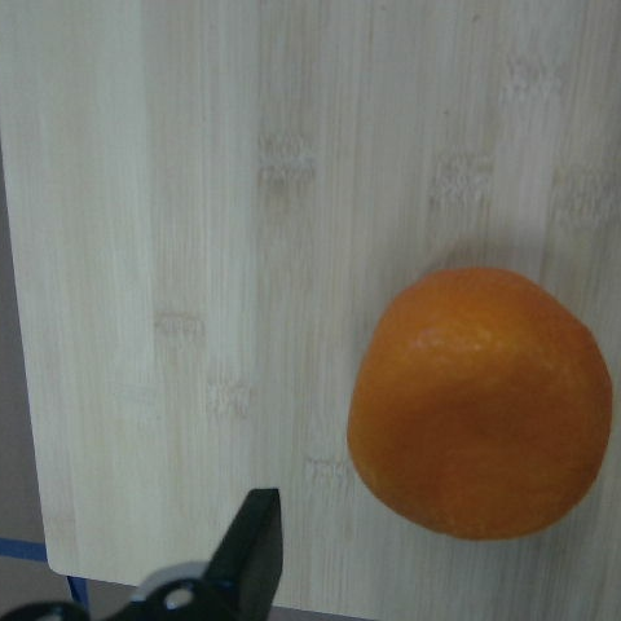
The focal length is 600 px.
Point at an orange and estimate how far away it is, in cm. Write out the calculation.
Position in the image: (481, 400)
Edges: (360, 369), (607, 438)
Apparent size = √((607 − 360)² + (438 − 369)²) = 256 px
Actual size ≈ 6.4 cm
Depth = focal length × actual size / apparent size = 600 × 6.4 / 256 = 15.0 cm
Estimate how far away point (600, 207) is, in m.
0.187
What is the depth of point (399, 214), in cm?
19.4
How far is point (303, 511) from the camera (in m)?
0.228
